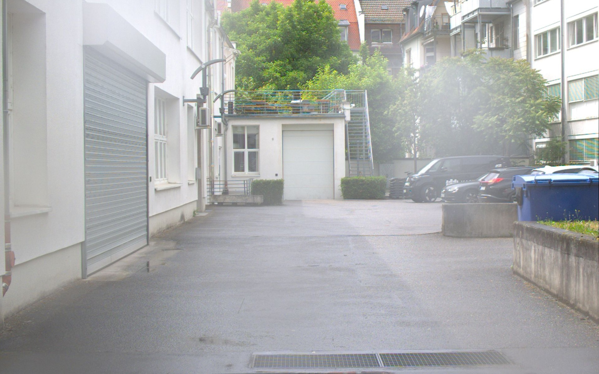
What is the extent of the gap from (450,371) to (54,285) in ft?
18.5

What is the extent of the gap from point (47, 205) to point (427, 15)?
2691 inches

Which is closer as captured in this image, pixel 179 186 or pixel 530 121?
pixel 179 186

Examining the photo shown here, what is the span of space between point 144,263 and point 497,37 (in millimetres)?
55079

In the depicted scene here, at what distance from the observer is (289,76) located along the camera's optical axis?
7702 cm

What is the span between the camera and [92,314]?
11.9 metres

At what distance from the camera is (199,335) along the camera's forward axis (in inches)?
413

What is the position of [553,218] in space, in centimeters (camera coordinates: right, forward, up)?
(344, 1433, -48)

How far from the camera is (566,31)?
57.9 metres

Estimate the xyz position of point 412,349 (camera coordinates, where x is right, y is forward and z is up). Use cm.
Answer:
(103, 956, -148)

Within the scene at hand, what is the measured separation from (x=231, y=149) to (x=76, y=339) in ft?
132

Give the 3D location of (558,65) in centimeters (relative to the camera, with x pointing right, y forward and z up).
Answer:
(1435, 5884, 641)

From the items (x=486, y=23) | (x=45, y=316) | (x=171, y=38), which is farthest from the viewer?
(x=486, y=23)

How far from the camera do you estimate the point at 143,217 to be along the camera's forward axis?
19438 mm

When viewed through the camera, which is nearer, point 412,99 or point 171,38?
point 171,38

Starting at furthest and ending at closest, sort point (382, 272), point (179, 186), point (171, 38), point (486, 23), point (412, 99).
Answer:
point (486, 23) > point (412, 99) > point (179, 186) > point (171, 38) > point (382, 272)

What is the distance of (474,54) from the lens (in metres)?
67.6

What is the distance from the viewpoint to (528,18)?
2528 inches

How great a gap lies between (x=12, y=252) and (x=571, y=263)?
5885 mm

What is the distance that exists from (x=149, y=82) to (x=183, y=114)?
264 inches

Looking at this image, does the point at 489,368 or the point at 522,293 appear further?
the point at 522,293

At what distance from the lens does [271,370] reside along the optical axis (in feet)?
28.5

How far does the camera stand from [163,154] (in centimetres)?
2175
